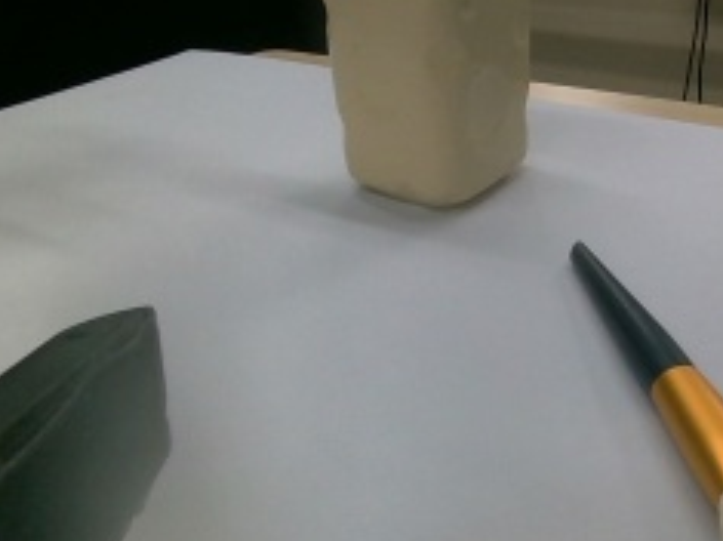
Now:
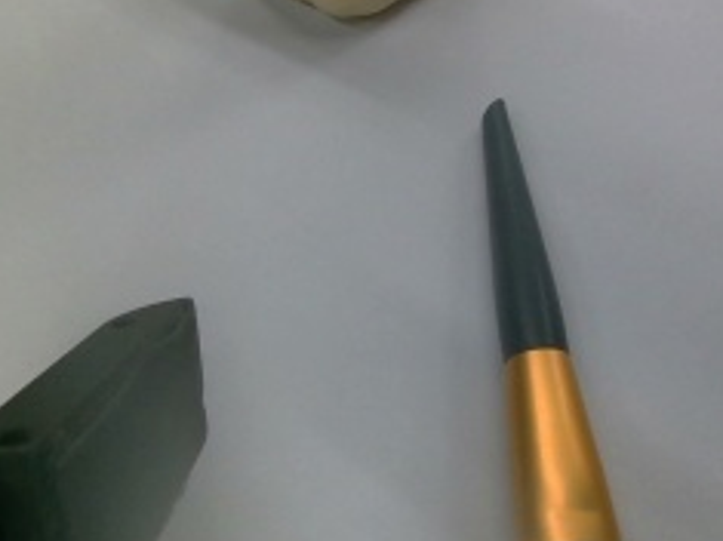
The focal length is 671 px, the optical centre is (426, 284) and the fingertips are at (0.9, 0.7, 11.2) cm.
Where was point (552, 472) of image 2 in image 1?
[718, 438]
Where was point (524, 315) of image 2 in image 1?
[655, 349]
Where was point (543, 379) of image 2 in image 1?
[688, 384]
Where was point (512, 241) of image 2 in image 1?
[625, 311]
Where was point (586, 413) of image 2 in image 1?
out of view
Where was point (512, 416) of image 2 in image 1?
[666, 417]
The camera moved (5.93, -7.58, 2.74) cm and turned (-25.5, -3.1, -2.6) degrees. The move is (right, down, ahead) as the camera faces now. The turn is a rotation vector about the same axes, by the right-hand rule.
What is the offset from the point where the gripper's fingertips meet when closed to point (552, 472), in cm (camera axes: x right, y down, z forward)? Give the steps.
Match in image 1: (718, 438)
Lens distortion: small
Without the rotation = (718, 438) rotated by (25.5, 3.1, 2.6) degrees = (760, 149)
Disparity in y = 149 − 472 = -323 px
Pixels from centre = 149 − 284 = -135 px
Depth = (focal length × move down − pixels from centre × move ahead) ÷ disparity = (671 × (-7.58) − (-135) × 2.74) ÷ (-323) = (-5086.18 − (-369.9)) ÷ (-323) = -4716.28 ÷ (-323) = 14.6 cm
Right of the camera = (x − centre x) × depth ÷ focal length = (552 − 426) × 14.6 ÷ 671 = 2.7 cm
Down from the camera = (y − centre y) × depth ÷ focal length = (472 − 284) × 14.6 ÷ 671 = 4.1 cm
Offset = (right, down, depth) − fingertips = (2.7, 4.1, 14.6) − (0.9, 0.7, 11.2) = (1.8, 3.4, 3.4) cm
If I closed now, would that point be between the fingertips? no
